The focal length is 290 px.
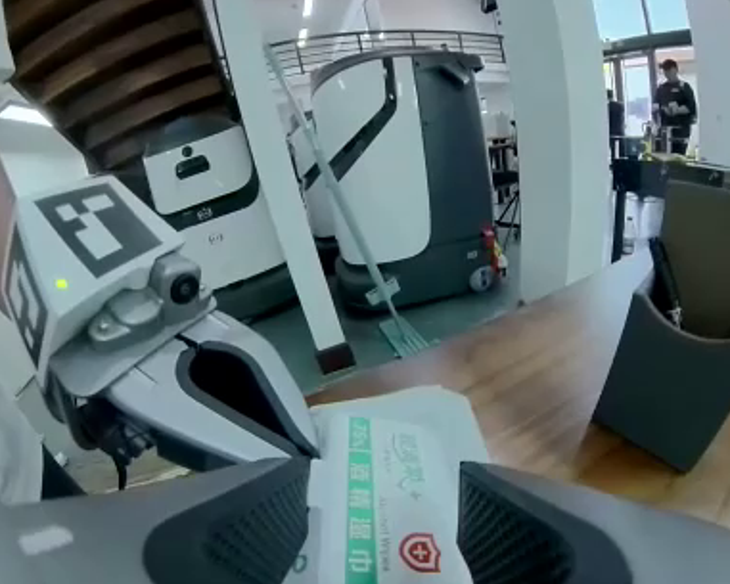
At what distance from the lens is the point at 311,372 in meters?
1.015

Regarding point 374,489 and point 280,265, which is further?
point 280,265

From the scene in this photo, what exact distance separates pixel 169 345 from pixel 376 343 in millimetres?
981

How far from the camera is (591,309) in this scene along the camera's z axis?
11.07 inches

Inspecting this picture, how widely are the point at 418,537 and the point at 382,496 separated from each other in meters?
0.026

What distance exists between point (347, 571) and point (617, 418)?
0.641 feet

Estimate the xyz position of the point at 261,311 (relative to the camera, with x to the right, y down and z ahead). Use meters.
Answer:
(-0.538, 0.094, 1.459)

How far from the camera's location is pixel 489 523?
0.064 metres

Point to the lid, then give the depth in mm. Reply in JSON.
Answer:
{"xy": [386, 535], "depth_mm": 100}

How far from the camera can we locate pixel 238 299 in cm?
139.3

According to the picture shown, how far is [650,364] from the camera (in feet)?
0.408

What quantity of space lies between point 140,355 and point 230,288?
141.2 cm

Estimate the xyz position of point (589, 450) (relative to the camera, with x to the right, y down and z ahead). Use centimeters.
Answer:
(15.2, 10.6, 14.5)

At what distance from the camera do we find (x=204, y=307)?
0.542 ft

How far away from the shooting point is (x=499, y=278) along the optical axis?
49.72 inches

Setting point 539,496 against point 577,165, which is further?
point 577,165

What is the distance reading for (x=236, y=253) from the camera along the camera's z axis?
137.5 cm

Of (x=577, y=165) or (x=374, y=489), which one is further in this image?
(x=577, y=165)
